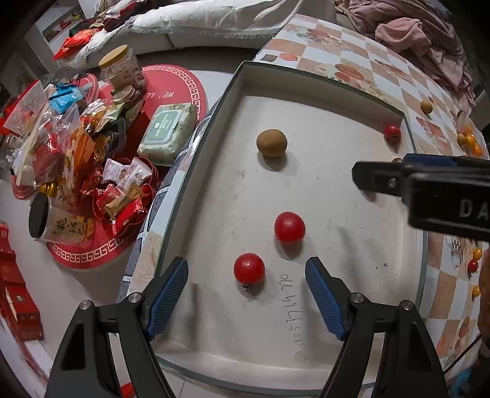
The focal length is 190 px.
Prompt: The red tomato at (249, 268) stays put while the shallow white tray at (318, 89) is moved to it. Is that move closer to the camera or farther from the camera?
Response: closer

Prompt: On screen, relative to the red tomato at (249, 268), is the shallow white tray at (318, 89) up or down?
Response: up

Prompt: Is the red tomato at (249, 268) narrower than a width of 8.5 mm?
Response: no

Prompt: In camera terms, the target is the red tomato at (249, 268): what left/right, up/down and forward/back move should the brown kiwi at (271, 143) make to get there?
Response: left: 18 mm, down: 92 mm, back: 27 mm

